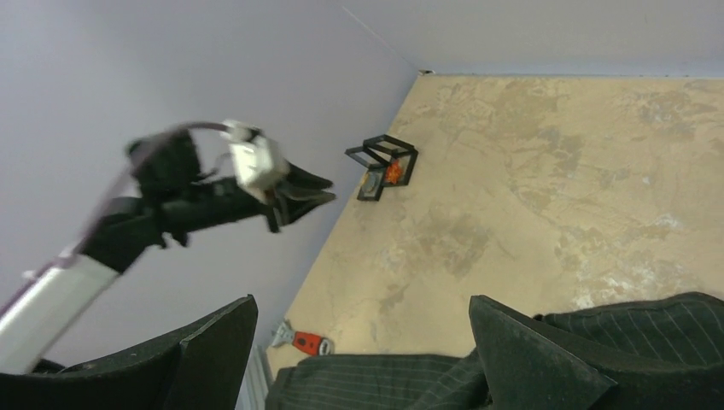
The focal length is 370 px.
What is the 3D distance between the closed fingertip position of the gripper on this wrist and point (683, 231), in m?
0.320

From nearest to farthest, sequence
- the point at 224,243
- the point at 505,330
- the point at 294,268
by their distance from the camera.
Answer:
1. the point at 505,330
2. the point at 224,243
3. the point at 294,268

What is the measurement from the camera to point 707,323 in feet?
0.842

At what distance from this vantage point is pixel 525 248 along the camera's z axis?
42.6 centimetres

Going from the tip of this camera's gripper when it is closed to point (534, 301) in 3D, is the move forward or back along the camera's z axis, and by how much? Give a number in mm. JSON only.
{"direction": "forward", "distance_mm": 246}

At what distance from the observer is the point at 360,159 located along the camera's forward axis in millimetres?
763

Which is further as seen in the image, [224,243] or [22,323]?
[224,243]

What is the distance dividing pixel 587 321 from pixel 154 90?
70.3 centimetres

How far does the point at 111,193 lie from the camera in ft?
2.133

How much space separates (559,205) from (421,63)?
468mm

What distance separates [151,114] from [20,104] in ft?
0.573

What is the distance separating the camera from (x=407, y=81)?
807 millimetres

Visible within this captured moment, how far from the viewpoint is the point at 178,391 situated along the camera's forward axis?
0.083 meters

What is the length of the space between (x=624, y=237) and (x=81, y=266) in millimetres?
556

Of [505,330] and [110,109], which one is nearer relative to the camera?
[505,330]

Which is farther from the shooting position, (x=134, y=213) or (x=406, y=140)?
(x=406, y=140)

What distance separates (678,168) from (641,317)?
0.488ft

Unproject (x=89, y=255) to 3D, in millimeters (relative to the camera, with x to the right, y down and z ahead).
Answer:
(-302, 50, 395)

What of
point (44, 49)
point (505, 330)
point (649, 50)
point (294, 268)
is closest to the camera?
point (505, 330)

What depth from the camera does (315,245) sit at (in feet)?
2.759

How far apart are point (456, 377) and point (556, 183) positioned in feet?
0.803

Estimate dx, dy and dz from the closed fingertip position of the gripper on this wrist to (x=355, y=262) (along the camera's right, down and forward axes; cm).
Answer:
(-2.2, 6.3, 55.0)

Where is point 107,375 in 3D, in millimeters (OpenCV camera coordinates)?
(-44, 28, 62)

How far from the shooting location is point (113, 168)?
640 mm

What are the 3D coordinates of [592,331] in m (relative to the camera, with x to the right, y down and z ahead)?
(0.187, 0.102, 0.306)

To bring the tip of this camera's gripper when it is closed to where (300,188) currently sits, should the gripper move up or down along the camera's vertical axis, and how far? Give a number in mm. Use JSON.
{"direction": "up", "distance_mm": 63}

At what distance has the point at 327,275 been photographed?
759 mm
